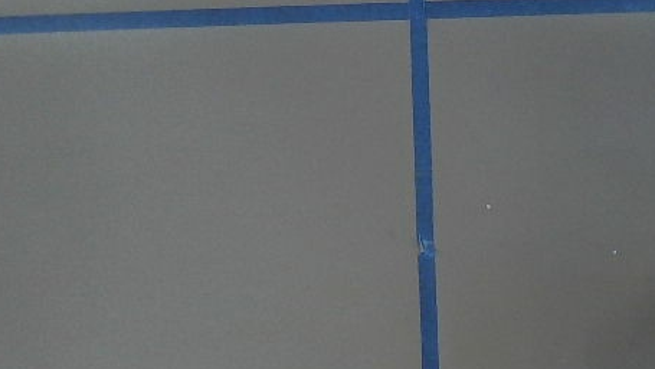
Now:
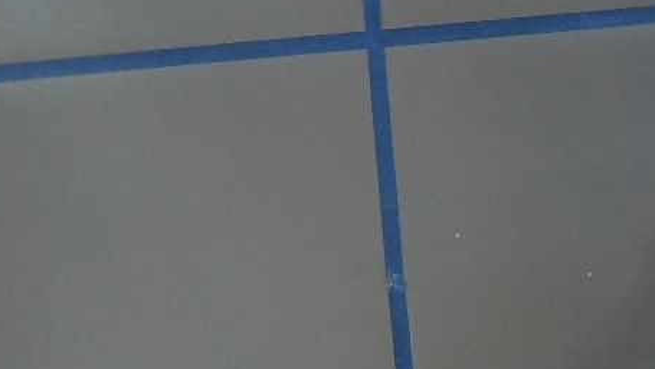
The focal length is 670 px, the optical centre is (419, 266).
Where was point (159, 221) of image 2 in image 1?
[200, 176]
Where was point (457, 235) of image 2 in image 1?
[487, 206]
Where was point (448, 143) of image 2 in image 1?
[484, 116]
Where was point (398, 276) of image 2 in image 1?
[428, 242]
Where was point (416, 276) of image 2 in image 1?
[446, 243]
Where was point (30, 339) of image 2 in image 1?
[72, 283]
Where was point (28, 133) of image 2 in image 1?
[79, 84]
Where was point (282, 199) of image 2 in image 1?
[321, 162]
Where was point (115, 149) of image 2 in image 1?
[163, 104]
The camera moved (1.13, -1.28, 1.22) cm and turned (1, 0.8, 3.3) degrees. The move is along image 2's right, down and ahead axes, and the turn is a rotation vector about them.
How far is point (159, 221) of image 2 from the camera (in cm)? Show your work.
In image 1: (200, 176)
Lens distortion: small
Corrected for the turn = (200, 176) rotated by (-1, -0.8, -3.3) degrees = (186, 201)
Parallax in x = 186 - 159 = 27 px
Pixels from centre = 186 - 419 = -233 px
Depth = (focal length × move right - pixels from centre × move ahead) / parallax = (670 × 1.13 - (-233) × 1.22) / 27 = (757.1 - (-284.26)) / 27 = 1041.36 / 27 = 38.6 cm
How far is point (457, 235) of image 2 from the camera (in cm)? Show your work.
In image 1: (487, 206)
Lens distortion: small
Corrected for the turn = (487, 206) rotated by (-1, -0.8, -3.3) degrees = (474, 214)
Parallax in y = 214 - 235 = -21 px
Pixels from centre = 214 - 266 = -52 px
Depth = (focal length × move down - pixels from centre × move ahead) / parallax = (670 × (-1.28) - (-52) × 1.22) / (-21) = (-857.6 - (-63.44)) / (-21) = -794.16 / (-21) = 37.8 cm
